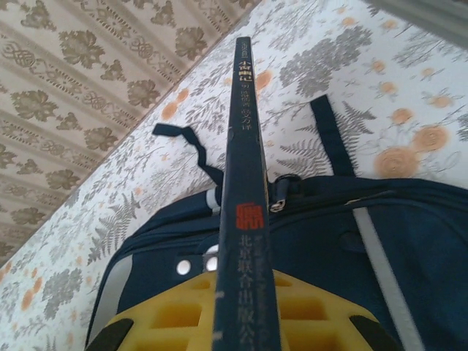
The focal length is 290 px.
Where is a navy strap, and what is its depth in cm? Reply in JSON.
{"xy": [327, 127], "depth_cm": 35.1}
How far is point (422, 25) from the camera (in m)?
0.337
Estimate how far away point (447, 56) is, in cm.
30.7
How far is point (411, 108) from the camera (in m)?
0.309
